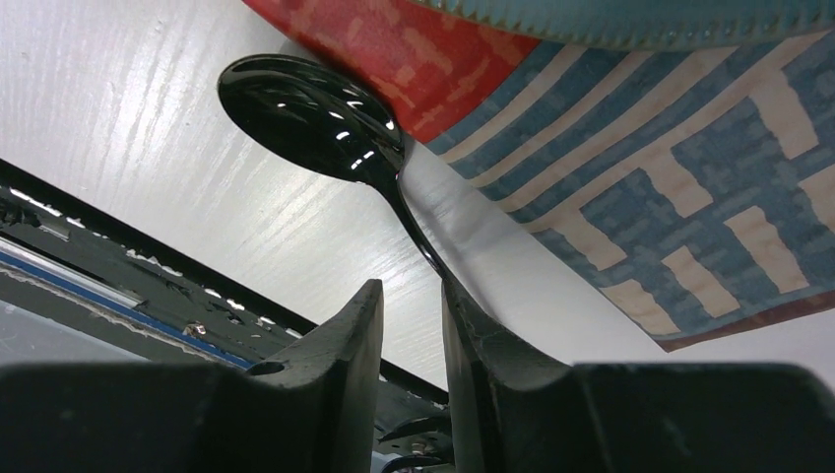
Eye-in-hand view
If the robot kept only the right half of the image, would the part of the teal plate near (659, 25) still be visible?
Yes
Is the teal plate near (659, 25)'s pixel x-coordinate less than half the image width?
No
